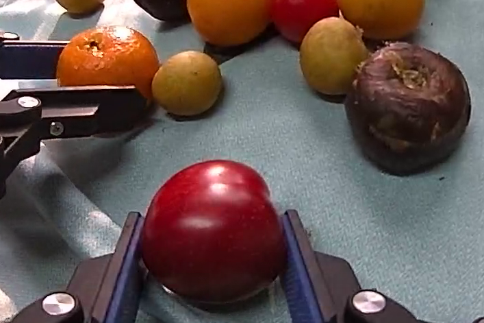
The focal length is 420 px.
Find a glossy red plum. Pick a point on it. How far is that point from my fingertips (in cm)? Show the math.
Where the fingertips would meet: at (219, 233), depth ≈ 12.9 cm
Glossy red plum: at (213, 230), depth ≈ 9.7 cm
Forward = object depth − fingertip depth = 9.7 − 12.9 = -3.2 cm
Right of the fingertips ≈ -0.2 cm
Down from the fingertips ≈ -1.0 cm
Total distance = √(forward² + right² + down²) = √((-3.2)² + (-0.2)² + (-1.0)²) = 3.4 cm
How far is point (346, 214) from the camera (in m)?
0.123
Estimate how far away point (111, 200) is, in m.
0.155
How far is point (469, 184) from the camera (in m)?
0.115
